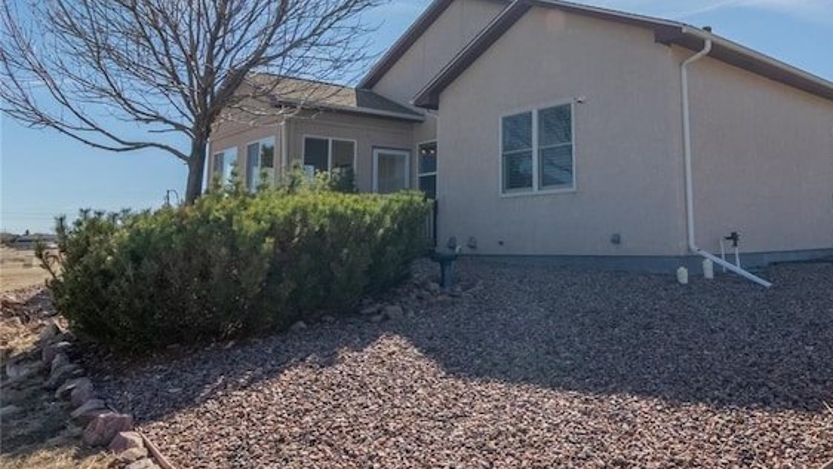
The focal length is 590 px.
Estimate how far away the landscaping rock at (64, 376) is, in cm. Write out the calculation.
Opposite edges: (45, 385), (77, 366)
Physical size ~ 31.4 cm
Apparent size = sqrt((77 - 45)**2 + (385 - 366)**2) = 37 px
Distance from the camera = focal length * physical size / apparent size = 590 * 31.4 / 37 = 500.7 cm
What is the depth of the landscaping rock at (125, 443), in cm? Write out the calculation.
Opposite edges: (107, 447), (142, 440)
Physical size ~ 22.6 cm
Apparent size = sqrt((142 - 107)**2 + (447 - 440)**2) = 36 px
Distance from the camera = focal length * physical size / apparent size = 590 * 22.6 / 36 = 370.4 cm
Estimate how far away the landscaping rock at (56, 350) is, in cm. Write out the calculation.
Opposite edges: (43, 363), (68, 341)
Physical size ~ 32.1 cm
Apparent size = sqrt((68 - 43)**2 + (363 - 341)**2) = 33 px
Distance from the camera = focal length * physical size / apparent size = 590 * 32.1 / 33 = 573.9 cm
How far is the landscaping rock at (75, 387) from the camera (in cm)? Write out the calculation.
Opposite edges: (55, 395), (90, 380)
Physical size ~ 30.7 cm
Apparent size = sqrt((90 - 55)**2 + (395 - 380)**2) = 38 px
Distance from the camera = focal length * physical size / apparent size = 590 * 30.7 / 38 = 476.7 cm
